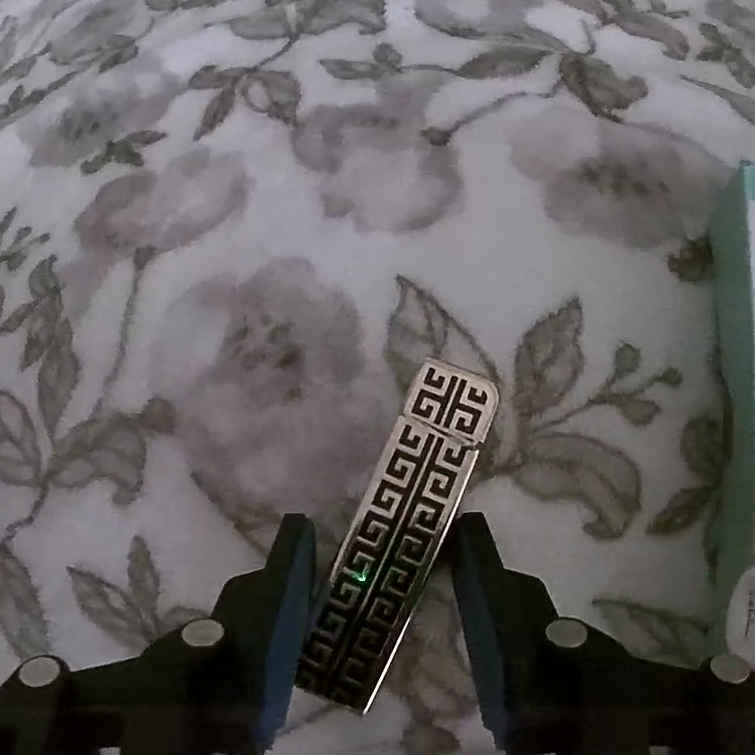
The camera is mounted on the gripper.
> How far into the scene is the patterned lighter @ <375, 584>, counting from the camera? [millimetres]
119
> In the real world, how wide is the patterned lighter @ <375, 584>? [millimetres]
21
